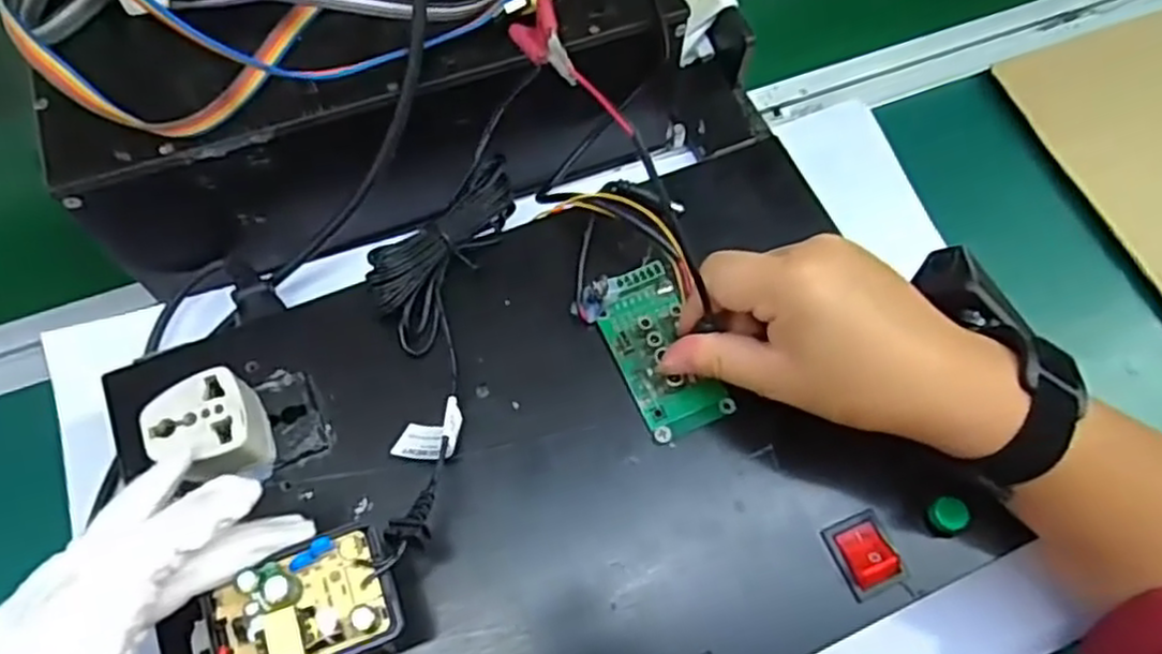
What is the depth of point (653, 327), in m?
0.34
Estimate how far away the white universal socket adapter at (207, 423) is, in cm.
30.9
